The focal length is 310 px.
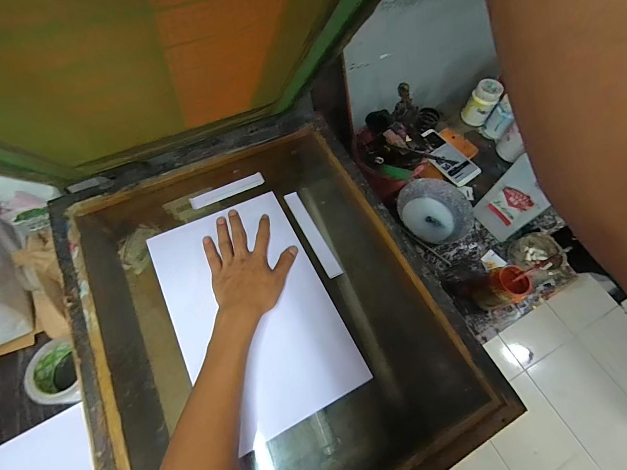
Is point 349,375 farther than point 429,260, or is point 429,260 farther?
point 429,260

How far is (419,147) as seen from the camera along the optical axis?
1.989ft

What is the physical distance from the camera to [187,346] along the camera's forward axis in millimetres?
426

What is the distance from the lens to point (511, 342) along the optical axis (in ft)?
4.589

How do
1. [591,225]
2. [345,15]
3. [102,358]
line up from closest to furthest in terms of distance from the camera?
[591,225] < [345,15] < [102,358]

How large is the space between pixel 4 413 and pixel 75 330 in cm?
27.2

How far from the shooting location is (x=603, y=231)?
0.148m

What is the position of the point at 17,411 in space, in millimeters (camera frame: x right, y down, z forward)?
(-496, 296, 526)

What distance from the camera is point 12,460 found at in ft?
1.555

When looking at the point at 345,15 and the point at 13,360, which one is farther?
the point at 13,360

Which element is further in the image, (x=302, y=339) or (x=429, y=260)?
(x=429, y=260)

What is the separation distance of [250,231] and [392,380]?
32.7cm

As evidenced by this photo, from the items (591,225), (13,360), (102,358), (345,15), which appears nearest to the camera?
(591,225)

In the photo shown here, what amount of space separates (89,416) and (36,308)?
0.316m

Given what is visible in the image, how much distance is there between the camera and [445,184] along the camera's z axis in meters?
0.682

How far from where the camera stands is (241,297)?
407 millimetres

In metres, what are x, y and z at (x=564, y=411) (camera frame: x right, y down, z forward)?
(1.033, 0.727, 1.288)

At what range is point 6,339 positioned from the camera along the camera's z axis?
1.719ft

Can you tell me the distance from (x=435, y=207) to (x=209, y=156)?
0.486 meters

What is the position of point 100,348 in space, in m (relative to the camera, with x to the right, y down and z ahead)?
(-0.287, 0.153, 0.422)

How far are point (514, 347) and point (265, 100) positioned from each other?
5.037ft

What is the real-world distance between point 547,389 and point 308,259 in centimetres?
144.1

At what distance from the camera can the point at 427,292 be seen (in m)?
0.480
